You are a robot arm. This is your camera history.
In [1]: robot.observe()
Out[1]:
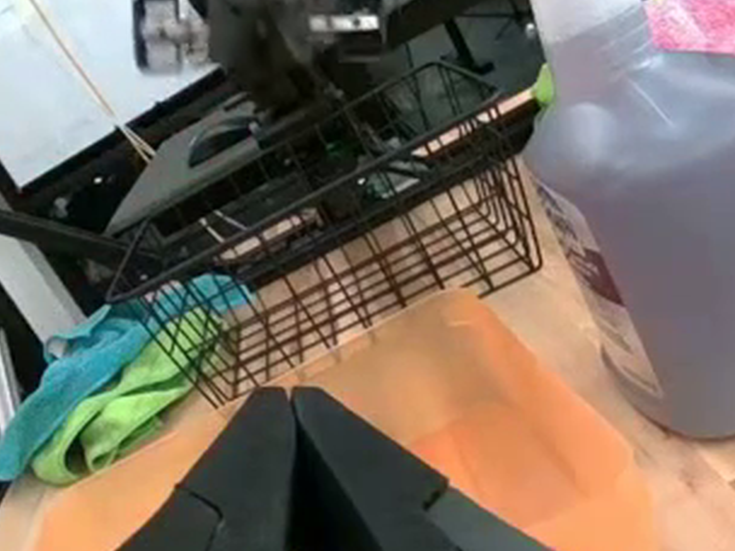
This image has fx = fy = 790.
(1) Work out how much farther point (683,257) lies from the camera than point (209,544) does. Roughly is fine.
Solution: 24 centimeters
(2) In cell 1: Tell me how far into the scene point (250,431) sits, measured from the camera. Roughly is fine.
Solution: 9 centimeters
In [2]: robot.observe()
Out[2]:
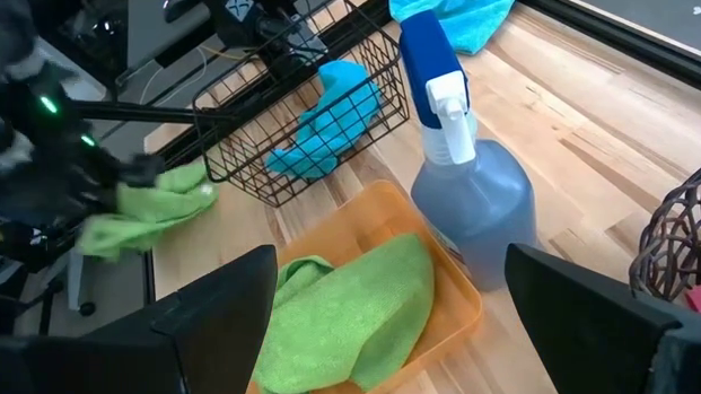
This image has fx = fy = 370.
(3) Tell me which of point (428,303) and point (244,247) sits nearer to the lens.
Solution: point (428,303)
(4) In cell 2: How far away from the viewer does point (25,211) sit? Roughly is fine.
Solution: 41 centimeters
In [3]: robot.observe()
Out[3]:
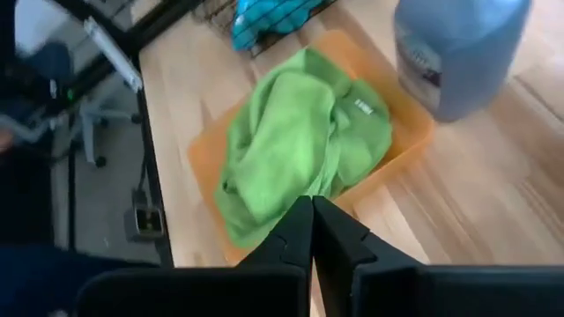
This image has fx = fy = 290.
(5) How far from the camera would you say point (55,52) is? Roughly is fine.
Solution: 180 centimeters
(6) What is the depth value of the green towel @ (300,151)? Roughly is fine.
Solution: 27 centimeters
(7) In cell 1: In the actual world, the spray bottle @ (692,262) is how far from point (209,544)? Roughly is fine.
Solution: 28 centimeters
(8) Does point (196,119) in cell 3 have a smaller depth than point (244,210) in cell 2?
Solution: yes
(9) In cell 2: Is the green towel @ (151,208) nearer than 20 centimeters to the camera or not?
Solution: no
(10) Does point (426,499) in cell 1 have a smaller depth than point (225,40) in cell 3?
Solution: yes
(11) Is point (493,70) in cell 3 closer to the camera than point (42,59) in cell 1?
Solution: yes
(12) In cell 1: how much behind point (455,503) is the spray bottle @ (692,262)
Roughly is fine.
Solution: 23 centimeters
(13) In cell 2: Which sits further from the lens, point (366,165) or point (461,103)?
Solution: point (366,165)
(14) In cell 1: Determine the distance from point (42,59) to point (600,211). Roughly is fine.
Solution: 363 centimeters
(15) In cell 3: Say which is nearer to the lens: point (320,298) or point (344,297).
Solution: point (344,297)
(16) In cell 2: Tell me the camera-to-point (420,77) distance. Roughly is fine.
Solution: 17 centimeters
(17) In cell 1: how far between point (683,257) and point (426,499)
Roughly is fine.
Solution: 26 centimeters
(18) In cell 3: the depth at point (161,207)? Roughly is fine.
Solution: 46 centimeters
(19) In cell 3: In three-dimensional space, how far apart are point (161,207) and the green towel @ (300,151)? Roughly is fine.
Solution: 30 centimeters
